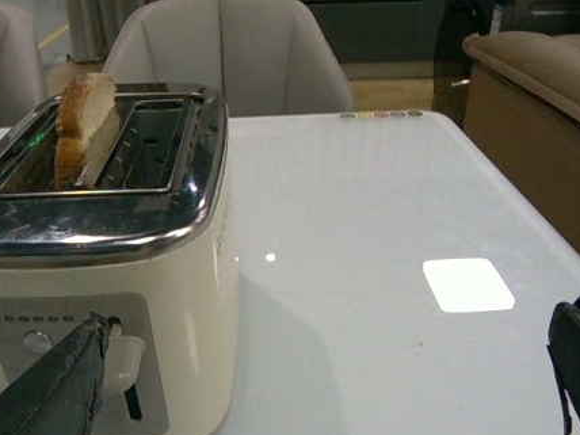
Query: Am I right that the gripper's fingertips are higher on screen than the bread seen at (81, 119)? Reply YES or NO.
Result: NO
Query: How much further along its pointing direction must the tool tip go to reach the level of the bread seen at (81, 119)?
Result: 23.7 centimetres
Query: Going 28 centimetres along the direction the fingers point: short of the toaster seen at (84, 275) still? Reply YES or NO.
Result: NO
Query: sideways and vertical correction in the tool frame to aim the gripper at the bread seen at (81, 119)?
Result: 12.0 centimetres to the left, 5.4 centimetres down
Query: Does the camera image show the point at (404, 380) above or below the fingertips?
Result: below
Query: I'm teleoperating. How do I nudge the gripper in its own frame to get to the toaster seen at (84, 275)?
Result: 9.3 centimetres to the left, 9.1 centimetres down, 12.9 centimetres forward
